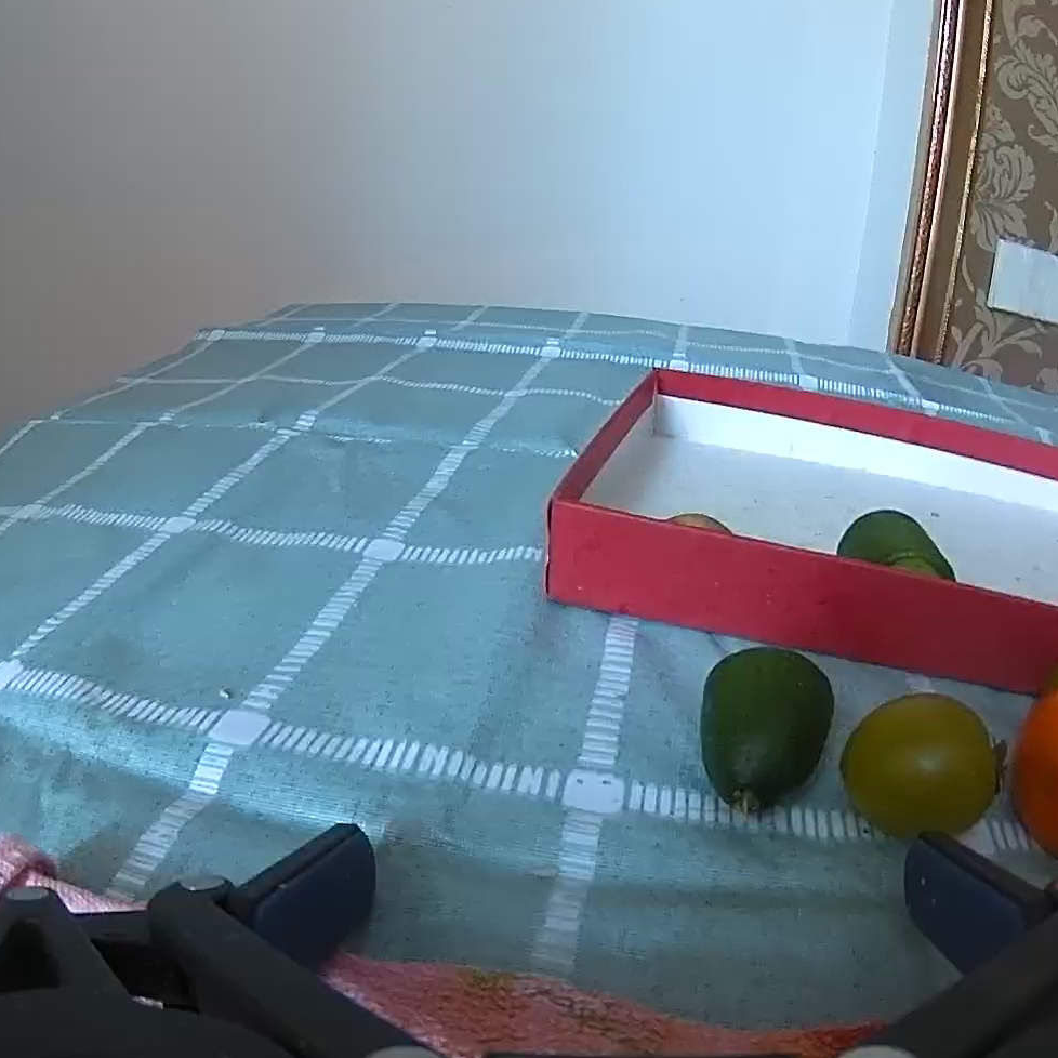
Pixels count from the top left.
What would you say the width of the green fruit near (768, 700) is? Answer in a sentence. The width across the green fruit near (768, 700) works out to 30mm.
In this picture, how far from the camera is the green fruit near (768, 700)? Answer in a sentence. In this image, the depth of the green fruit near (768, 700) is roughly 178mm.
